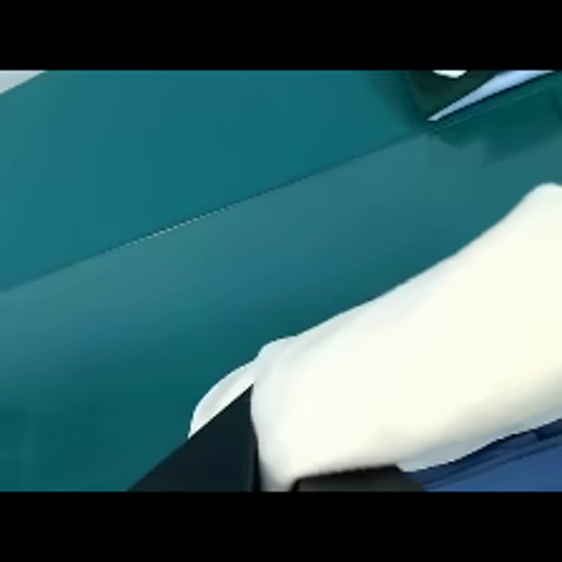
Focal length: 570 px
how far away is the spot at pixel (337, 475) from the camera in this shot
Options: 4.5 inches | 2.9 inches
4.5 inches

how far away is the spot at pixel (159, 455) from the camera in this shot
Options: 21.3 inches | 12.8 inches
21.3 inches

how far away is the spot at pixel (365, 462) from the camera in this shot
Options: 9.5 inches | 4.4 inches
4.4 inches

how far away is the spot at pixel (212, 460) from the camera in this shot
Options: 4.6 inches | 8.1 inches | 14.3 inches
4.6 inches

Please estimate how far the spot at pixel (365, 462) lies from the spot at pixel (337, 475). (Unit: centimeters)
0.6 centimeters.

